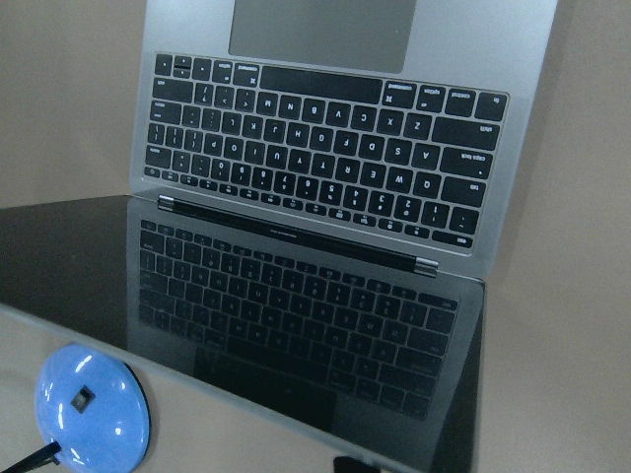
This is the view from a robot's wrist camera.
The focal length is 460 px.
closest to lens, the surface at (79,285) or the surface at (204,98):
surface at (79,285)
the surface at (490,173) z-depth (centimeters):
29.5
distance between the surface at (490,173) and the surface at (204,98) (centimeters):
22.3
